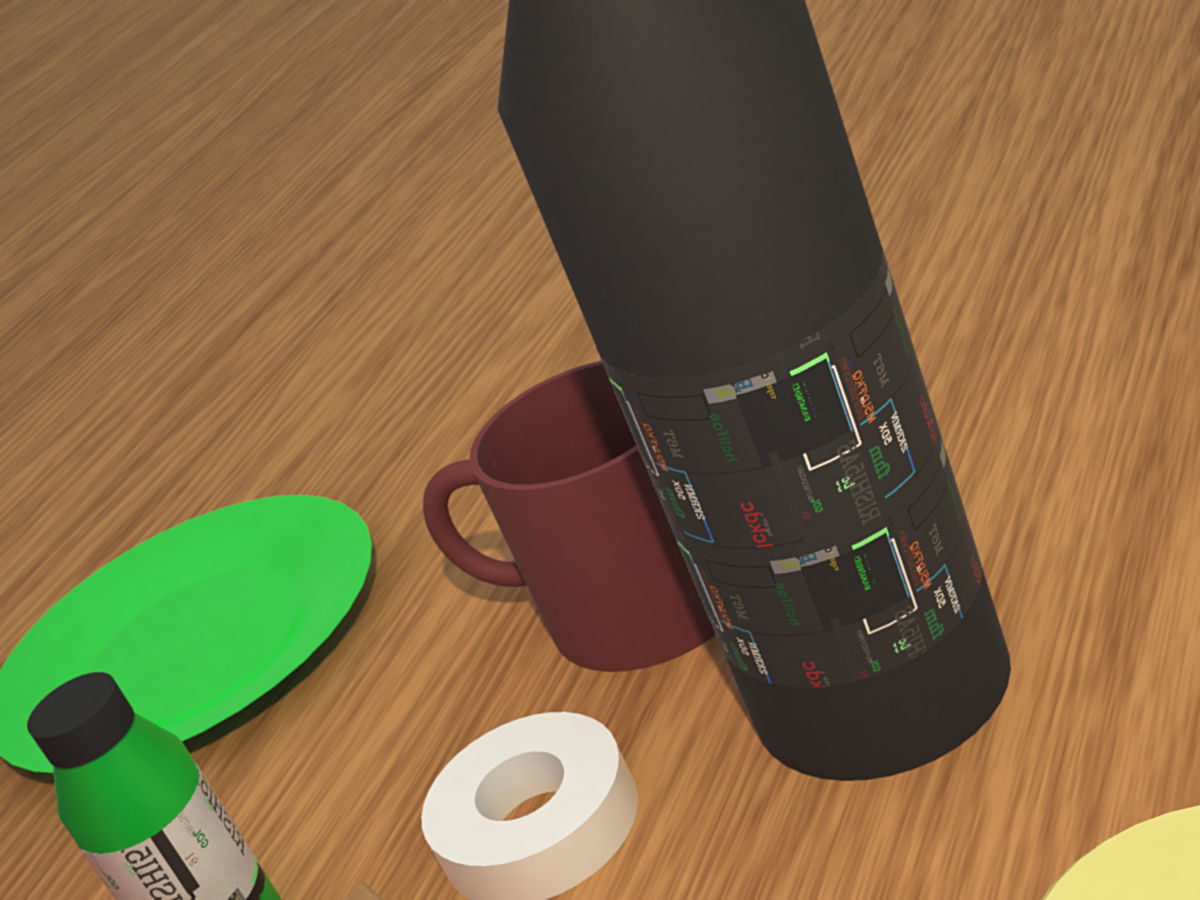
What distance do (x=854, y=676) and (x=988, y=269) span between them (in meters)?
0.324

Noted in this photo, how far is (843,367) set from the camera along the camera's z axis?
1.578 ft

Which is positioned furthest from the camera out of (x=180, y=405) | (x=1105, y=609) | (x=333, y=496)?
(x=180, y=405)

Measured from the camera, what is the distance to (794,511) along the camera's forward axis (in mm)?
497

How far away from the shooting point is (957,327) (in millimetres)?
763

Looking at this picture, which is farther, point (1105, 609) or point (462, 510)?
point (462, 510)

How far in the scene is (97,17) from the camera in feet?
6.908

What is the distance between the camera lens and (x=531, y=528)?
0.616 meters

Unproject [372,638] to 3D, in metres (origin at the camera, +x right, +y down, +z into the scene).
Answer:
(-0.094, 0.078, 0.722)

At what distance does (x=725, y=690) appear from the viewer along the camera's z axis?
612 millimetres

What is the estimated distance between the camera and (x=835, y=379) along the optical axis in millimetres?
481

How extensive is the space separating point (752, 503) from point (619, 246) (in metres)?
0.087

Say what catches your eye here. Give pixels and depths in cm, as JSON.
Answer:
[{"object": "plate", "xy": [195, 617], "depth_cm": 78.2}, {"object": "bottle", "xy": [140, 800], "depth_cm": 54.5}]

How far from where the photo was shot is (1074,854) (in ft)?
1.623

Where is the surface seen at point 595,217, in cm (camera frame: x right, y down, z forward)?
(-0.1, -6.1, 45.9)

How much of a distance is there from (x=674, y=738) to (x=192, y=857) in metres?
0.164

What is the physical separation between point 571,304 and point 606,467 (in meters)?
0.341

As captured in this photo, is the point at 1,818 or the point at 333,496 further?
the point at 333,496
